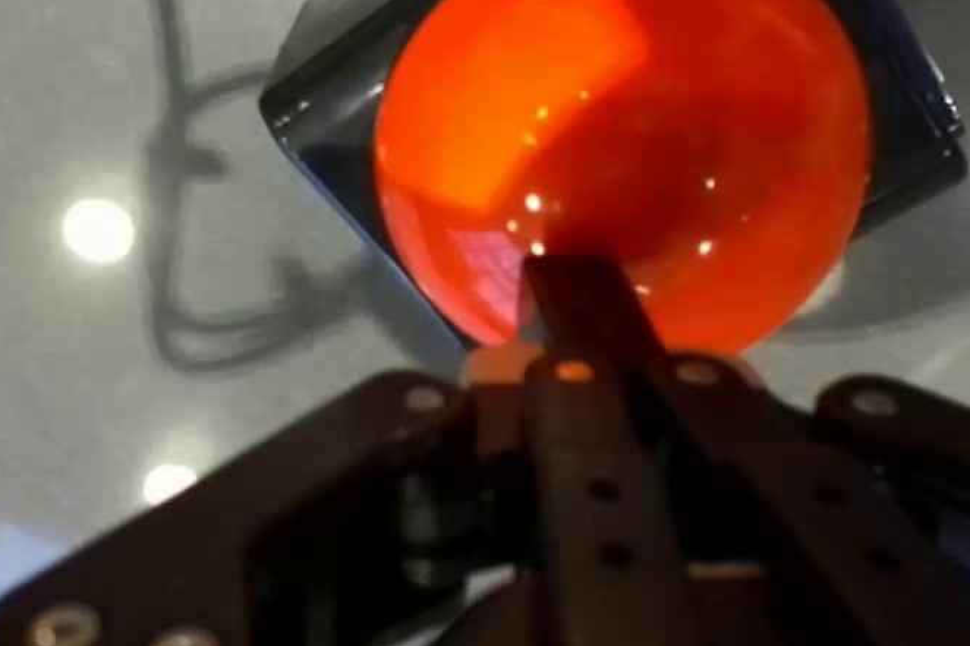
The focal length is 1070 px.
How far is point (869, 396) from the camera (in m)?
0.12
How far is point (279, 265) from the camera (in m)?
0.32
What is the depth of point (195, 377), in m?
0.34
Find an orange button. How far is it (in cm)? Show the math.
Pixel: (622, 114)
Opposite edges: (376, 124), (870, 141)
Span in the image = sqrt((870 - 376)**2 + (141 - 124)**2) = 494 px
Actual span ~ 8.6 cm
Distance from the camera = focal length * actual span / span in the image = 1070 * 8.6 / 494 = 18.6 cm
